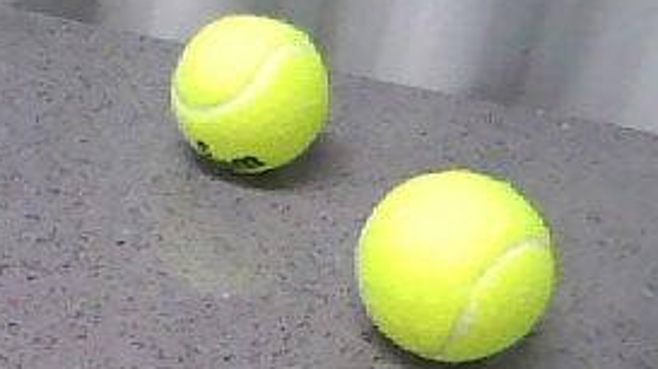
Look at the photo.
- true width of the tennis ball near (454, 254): 7 centimeters.
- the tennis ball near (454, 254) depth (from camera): 39 centimeters.
